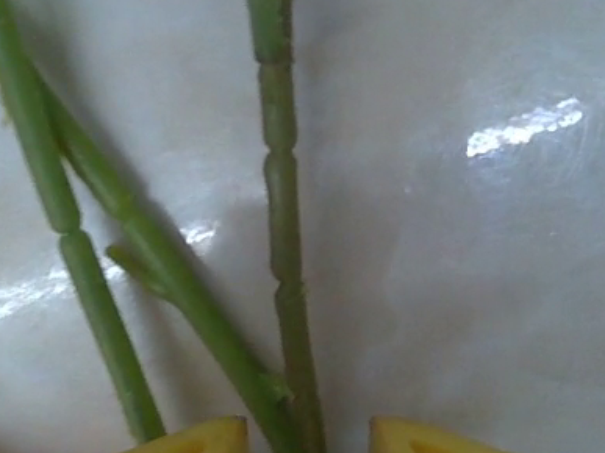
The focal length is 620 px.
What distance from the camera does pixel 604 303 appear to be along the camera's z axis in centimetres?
9.1

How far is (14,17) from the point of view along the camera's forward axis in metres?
0.09

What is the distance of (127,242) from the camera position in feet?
0.32

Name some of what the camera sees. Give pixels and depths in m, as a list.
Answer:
- flower stem [279, 177]: 0.091 m

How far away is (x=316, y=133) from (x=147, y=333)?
43mm

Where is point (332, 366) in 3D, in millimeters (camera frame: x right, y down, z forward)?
(5, 22, 98)

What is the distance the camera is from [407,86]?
0.286ft

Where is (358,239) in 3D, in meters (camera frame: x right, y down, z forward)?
(0.009, 0.002, 0.093)

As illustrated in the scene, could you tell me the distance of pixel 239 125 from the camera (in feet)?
0.30

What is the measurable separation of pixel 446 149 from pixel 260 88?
28 mm

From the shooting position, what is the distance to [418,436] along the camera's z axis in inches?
3.24

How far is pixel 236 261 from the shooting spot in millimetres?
96

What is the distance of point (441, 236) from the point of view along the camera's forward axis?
9.2 cm

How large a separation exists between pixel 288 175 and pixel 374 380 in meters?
0.04
